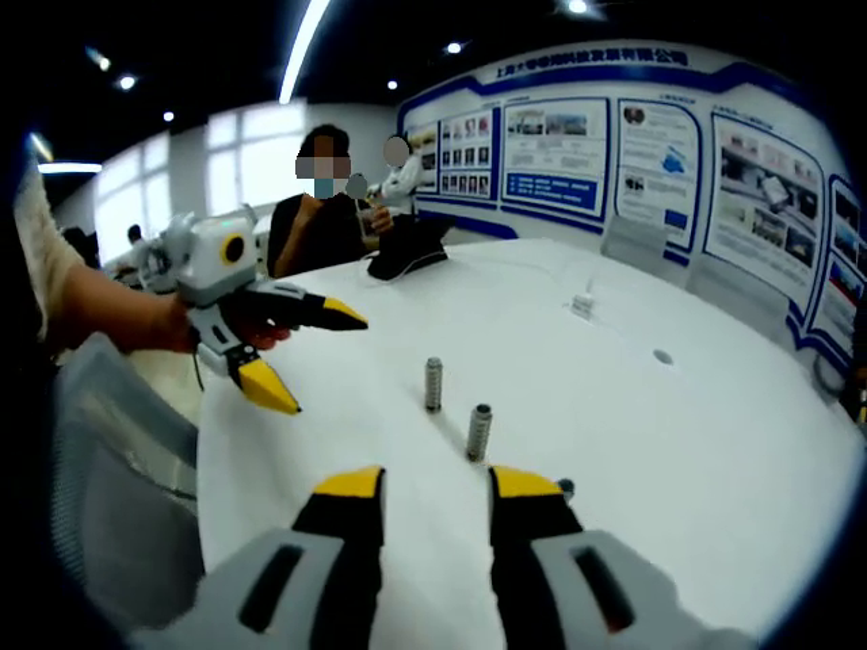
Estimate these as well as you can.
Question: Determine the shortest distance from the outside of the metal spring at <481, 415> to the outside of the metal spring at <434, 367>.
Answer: 6cm

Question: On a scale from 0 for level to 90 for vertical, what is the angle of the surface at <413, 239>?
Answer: 61 deg

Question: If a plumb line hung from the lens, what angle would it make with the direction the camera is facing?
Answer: 62 deg

